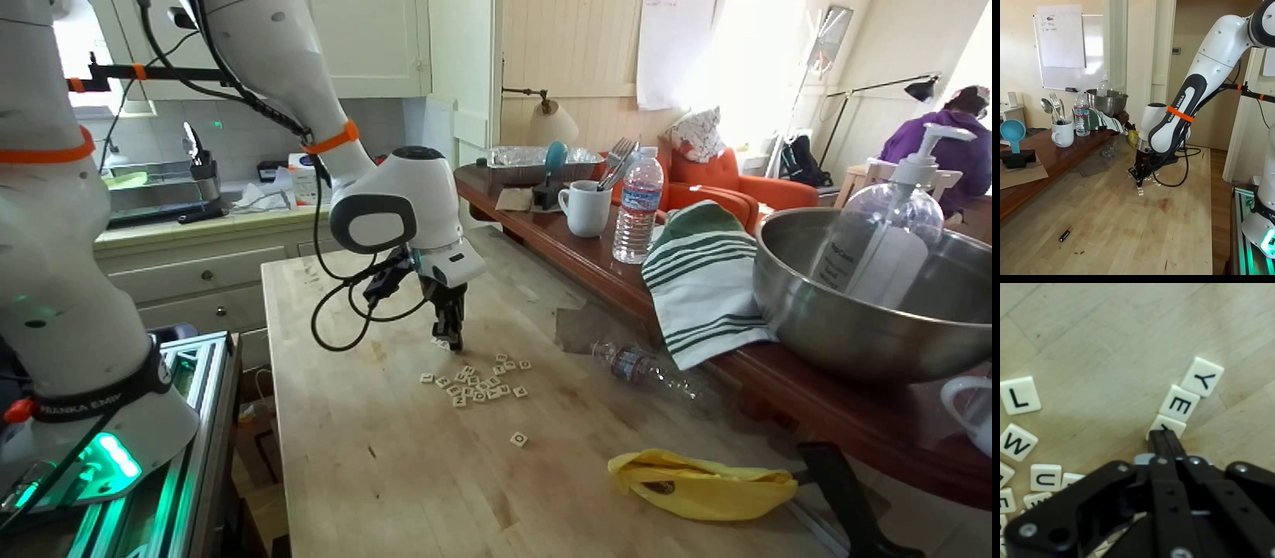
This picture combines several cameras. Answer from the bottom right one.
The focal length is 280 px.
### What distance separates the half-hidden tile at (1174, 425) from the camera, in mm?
The range from the camera to the half-hidden tile at (1174, 425) is 175 millimetres.

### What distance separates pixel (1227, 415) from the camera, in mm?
The range from the camera to pixel (1227, 415) is 180 millimetres.

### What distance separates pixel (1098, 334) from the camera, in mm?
The range from the camera to pixel (1098, 334) is 143 millimetres.

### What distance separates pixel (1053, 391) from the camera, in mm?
The range from the camera to pixel (1053, 391) is 152 millimetres.

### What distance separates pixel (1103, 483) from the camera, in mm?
The range from the camera to pixel (1103, 483) is 108 millimetres.

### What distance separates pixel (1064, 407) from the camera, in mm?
The range from the camera to pixel (1064, 407) is 157 millimetres.

